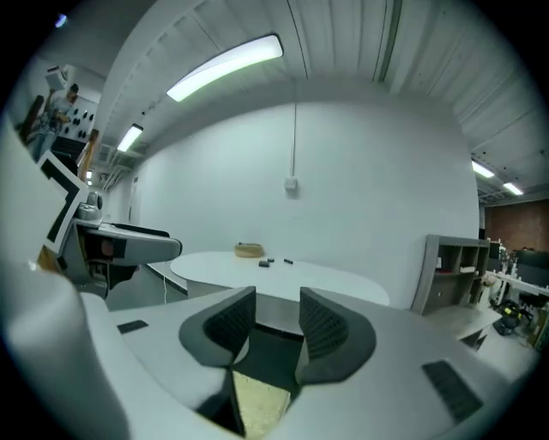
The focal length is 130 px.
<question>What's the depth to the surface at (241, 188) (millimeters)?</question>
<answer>1111 millimeters</answer>
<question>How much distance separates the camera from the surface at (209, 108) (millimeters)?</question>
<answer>1339 millimeters</answer>
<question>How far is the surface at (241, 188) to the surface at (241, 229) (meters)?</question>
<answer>0.365 meters</answer>
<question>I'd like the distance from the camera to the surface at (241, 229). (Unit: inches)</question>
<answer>43.2 inches</answer>
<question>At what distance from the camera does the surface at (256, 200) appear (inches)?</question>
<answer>41.8 inches</answer>
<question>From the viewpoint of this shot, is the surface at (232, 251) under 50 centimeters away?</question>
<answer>Nope</answer>
